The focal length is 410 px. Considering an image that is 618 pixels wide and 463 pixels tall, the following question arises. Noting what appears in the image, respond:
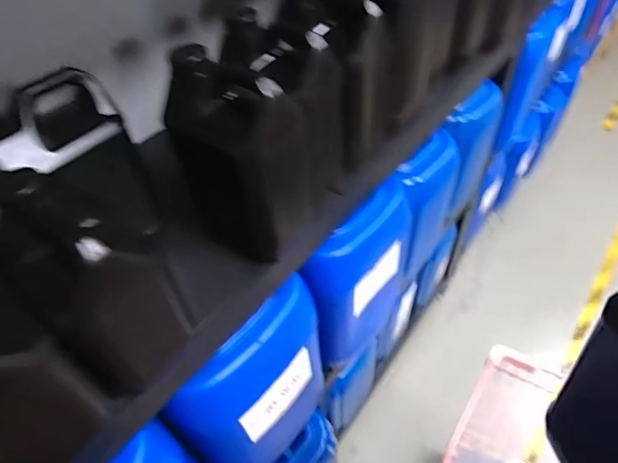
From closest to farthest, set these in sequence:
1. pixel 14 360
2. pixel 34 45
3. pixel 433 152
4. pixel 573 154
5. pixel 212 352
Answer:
pixel 14 360
pixel 212 352
pixel 34 45
pixel 433 152
pixel 573 154

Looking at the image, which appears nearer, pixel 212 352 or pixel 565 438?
pixel 565 438

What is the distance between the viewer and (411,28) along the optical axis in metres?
0.581

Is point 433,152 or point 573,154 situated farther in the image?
point 573,154

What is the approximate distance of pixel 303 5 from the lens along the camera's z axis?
53.8 centimetres

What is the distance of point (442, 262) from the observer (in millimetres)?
1482

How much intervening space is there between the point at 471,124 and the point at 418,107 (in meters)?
0.354

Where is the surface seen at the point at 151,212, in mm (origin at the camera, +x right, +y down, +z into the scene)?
(-209, -25, 540)

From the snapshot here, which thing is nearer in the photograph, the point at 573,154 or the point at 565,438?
the point at 565,438

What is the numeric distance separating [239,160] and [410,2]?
33.7 cm

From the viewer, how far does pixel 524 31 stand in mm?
1033

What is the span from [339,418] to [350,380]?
0.589 feet

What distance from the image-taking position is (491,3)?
801mm

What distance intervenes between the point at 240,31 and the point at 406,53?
0.244 meters

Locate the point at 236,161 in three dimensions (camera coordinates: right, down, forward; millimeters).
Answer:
(-77, -74, 433)

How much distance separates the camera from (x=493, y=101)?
1.017m

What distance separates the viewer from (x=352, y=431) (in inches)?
52.47

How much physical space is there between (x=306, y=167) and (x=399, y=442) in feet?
3.594

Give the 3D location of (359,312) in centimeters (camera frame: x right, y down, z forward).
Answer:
(9.5, 15.2, 78.0)

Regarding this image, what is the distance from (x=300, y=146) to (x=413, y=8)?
0.964 feet

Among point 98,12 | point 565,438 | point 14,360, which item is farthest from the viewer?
point 98,12

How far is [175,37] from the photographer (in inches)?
30.53

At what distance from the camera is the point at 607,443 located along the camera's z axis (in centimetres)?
33.7
